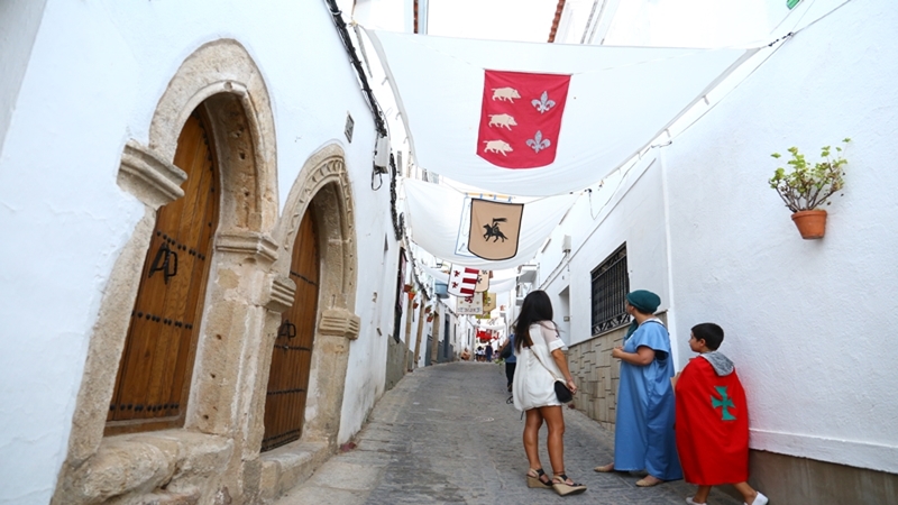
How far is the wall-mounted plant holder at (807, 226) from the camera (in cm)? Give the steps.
Endpoints: (791, 217), (827, 217)
True size: about 18.4 cm
Size in the image = 827 - 791 = 36 px
Focal length: about 540 px
Depth = focal length * true size / size in the image = 540 * 18.4 / 36 = 276.0 cm
